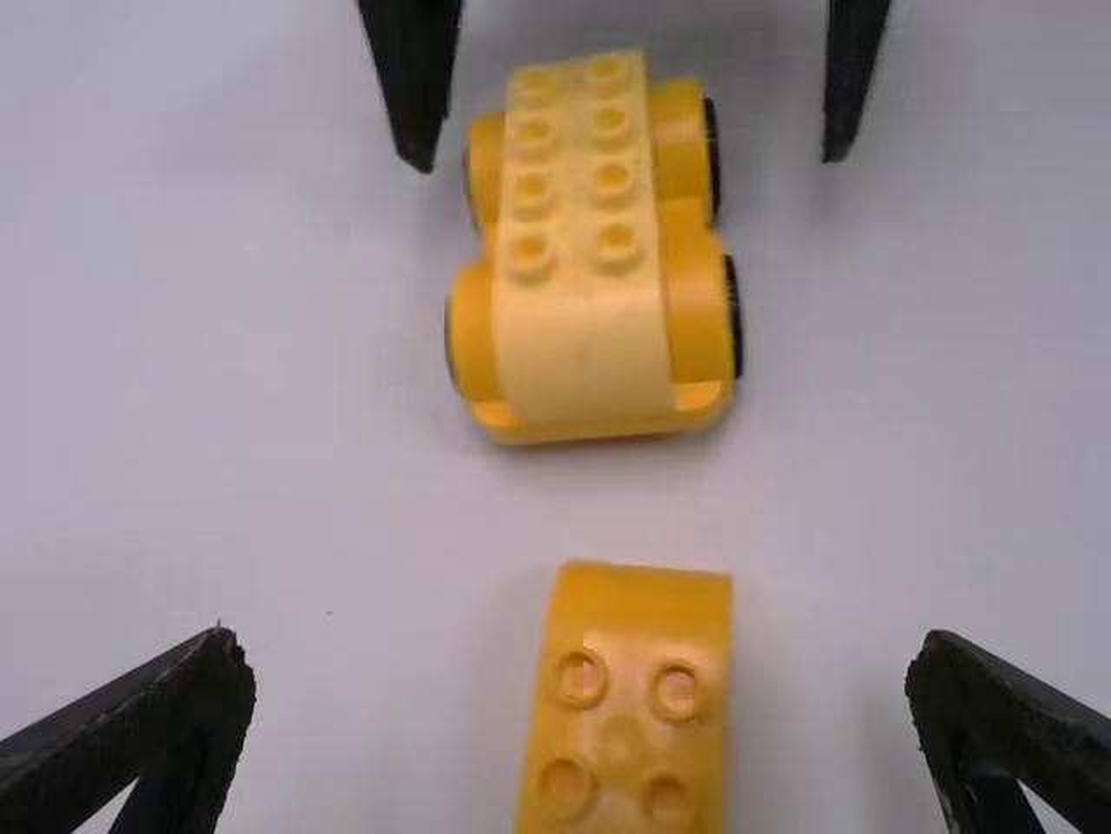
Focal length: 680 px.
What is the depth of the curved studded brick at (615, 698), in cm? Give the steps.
Physical size: about 3.1 cm
Edge pixels: (533, 696), (725, 703)
Size in the image = sqrt((725 - 533)^2 + (703 - 696)^2) = 192 px
Distance from the camera = focal length * physical size / size in the image = 680 * 3.1 / 192 = 11.0 cm
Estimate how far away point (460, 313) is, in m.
0.136
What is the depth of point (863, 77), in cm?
13.4
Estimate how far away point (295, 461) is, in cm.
16.7
